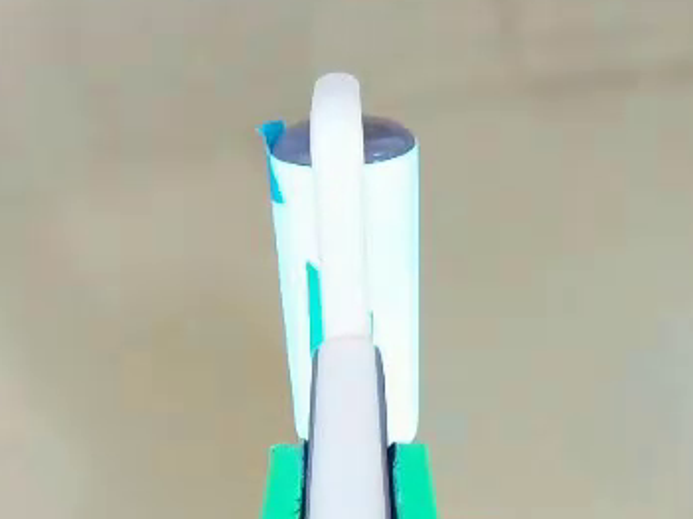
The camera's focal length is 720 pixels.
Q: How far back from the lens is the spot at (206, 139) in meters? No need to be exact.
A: 0.41 m.
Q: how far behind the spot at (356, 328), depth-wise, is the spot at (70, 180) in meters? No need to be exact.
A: 0.25 m.
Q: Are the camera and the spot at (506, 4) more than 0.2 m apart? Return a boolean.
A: True
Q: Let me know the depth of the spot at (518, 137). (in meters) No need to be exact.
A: 0.44 m.
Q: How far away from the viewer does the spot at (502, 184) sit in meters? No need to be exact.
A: 0.44 m.
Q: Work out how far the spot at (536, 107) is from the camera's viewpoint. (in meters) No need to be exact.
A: 0.44 m.
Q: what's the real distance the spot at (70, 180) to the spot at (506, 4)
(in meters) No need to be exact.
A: 0.29 m.
